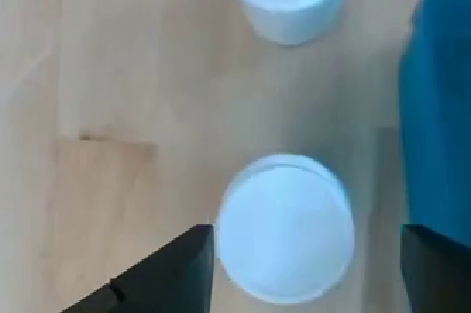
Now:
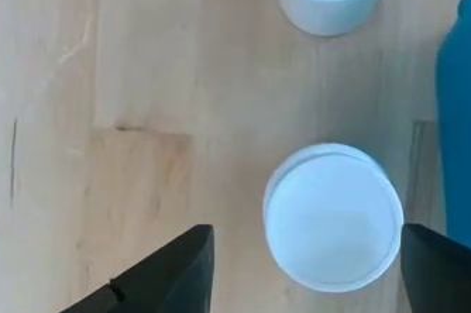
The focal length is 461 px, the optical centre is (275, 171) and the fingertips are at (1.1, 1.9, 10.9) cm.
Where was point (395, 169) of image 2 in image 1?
[354, 177]
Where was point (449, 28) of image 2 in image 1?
[403, 38]
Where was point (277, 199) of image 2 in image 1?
[229, 211]
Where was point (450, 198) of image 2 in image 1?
[410, 204]
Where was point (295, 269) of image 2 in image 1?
[247, 282]
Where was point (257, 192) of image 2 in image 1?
[214, 202]
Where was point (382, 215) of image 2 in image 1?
[336, 227]
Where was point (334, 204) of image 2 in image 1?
[284, 215]
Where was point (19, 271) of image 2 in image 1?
out of view
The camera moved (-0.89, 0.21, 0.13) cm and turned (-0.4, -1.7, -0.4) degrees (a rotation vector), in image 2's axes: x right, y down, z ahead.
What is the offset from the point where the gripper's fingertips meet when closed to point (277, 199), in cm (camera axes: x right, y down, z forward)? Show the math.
Match in image 1: (229, 211)
Lens distortion: small
Without the rotation = (229, 211) rotated by (0.4, 1.7, 0.4) degrees = (243, 207)
Disparity in x = 243 - 277 = -34 px
Pixels from centre = 243 - 275 = -32 px
Depth = (focal length * move right - pixels from centre * move ahead) / disparity = (461 * (-0.89) - (-32) * 0.13) / (-34) = (-410.29 - (-4.16)) / (-34) = -406.13 / (-34) = 11.9 cm
Right of the camera = (x - centre x) * depth / focal length = (277 - 275) * 11.9 / 461 = 0.1 cm
Down from the camera = (y - centre y) * depth / focal length = (199 - 171) * 11.9 / 461 = 0.7 cm
Offset = (right, down, depth) - fingertips = (0.1, 0.7, 11.9) - (1.1, 1.9, 10.9) = (-1.0, -1.2, 1.0) cm
Between the fingers? maybe
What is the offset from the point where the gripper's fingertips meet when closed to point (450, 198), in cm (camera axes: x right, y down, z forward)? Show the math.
Match in image 1: (410, 204)
Lens distortion: small
Without the rotation = (410, 204) rotated by (0.4, 1.7, 0.4) degrees = (425, 202)
Disparity in x = 425 - 450 = -25 px
Pixels from centre = 425 - 275 = 150 px
Depth = (focal length * move right - pixels from centre * move ahead) / disparity = (461 * (-0.89) - 150 * 0.13) / (-25) = (-410.29 - 19.5) / (-25) = -429.79 / (-25) = 17.2 cm
Right of the camera = (x - centre x) * depth / focal length = (450 - 275) * 17.2 / 461 = 6.5 cm
Down from the camera = (y - centre y) * depth / focal length = (198 - 171) * 17.2 / 461 = 1.0 cm
Offset = (right, down, depth) - fingertips = (6.5, 1.0, 17.2) - (1.1, 1.9, 10.9) = (5.4, -0.9, 6.3) cm
Between the fingers? no
